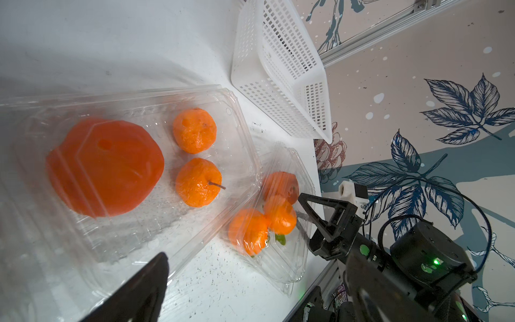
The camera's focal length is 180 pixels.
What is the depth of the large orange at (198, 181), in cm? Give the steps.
Actual span ≈ 5.5 cm
Opposite edges: (184, 165), (213, 199)
Apparent span = √((213 - 184)² + (199 - 165)²) = 45 px
Depth = focal length × actual span / apparent span = 180 × 5.5 / 45 = 22.0 cm
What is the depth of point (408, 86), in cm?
57.5
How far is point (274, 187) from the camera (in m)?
0.36
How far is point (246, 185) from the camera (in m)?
0.35
